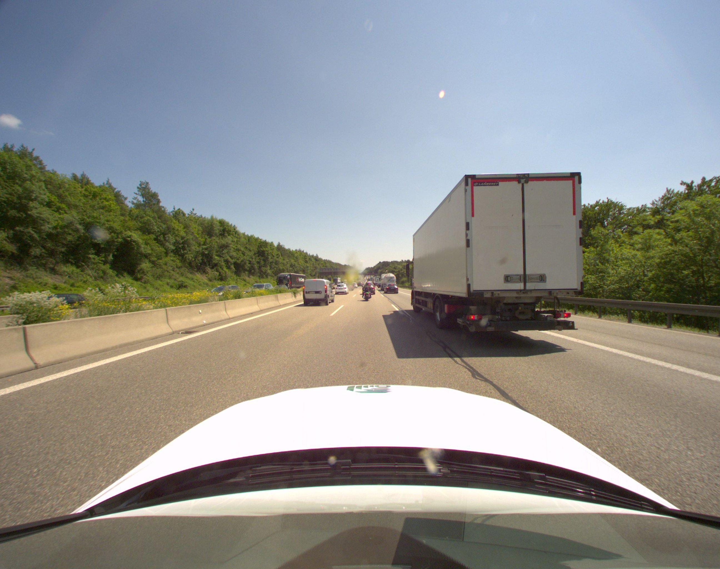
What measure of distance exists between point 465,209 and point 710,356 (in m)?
5.42

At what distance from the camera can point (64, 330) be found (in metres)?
5.73

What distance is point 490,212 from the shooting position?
228 inches

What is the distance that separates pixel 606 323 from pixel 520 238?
671cm

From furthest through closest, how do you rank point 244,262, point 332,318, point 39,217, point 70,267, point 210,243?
point 244,262 → point 210,243 → point 70,267 → point 39,217 → point 332,318

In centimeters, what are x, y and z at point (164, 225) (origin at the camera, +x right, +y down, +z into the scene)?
(-3605, -1020, 4831)

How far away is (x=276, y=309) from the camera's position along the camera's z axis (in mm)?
16331

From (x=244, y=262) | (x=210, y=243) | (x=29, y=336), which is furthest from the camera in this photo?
(x=244, y=262)

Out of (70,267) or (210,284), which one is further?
(210,284)

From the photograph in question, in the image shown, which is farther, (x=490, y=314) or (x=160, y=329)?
(x=160, y=329)

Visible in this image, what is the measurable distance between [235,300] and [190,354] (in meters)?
7.60

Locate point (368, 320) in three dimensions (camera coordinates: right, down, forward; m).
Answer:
(0.14, 1.52, 11.05)

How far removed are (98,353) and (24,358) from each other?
52.2 inches

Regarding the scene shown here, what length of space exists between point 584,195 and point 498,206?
1.85 m

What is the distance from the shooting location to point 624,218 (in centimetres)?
4209

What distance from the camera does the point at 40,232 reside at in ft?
95.6

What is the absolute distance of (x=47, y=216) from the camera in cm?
2872

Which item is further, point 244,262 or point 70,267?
point 244,262

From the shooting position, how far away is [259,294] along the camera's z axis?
17.1m

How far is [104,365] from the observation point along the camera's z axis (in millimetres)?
5242

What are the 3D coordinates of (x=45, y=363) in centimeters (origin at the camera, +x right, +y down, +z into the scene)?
(-621, 155, 524)

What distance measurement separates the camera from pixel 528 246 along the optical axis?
5.79m

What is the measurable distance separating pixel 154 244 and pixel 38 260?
15.3 meters
